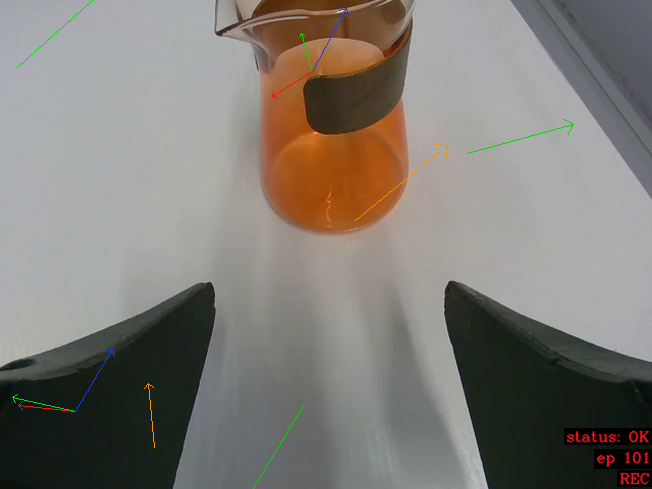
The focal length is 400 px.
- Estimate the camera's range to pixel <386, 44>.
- Approximately 5.9in.
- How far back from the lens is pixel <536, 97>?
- Approximately 11.0in.
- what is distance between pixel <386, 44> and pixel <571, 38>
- Approximately 11.0in.
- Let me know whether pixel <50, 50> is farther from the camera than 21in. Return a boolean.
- False
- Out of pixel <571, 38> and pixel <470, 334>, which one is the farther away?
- Pixel <571, 38>.
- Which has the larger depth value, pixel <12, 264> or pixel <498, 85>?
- Pixel <498, 85>.
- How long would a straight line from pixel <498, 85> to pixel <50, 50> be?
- Approximately 14.2in.
